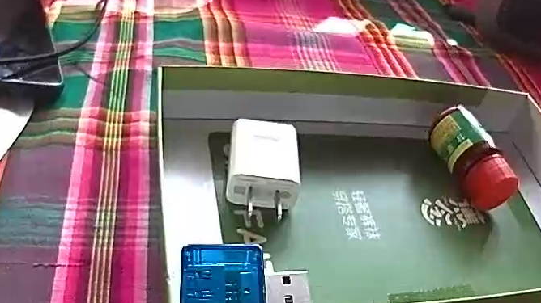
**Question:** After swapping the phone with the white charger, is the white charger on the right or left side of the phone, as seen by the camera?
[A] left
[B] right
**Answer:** A

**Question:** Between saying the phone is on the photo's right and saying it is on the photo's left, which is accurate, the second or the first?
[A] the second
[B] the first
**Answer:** A

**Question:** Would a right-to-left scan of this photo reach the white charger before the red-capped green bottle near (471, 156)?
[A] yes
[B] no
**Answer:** B

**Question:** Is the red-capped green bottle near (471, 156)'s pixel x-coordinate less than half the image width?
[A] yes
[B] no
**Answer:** B

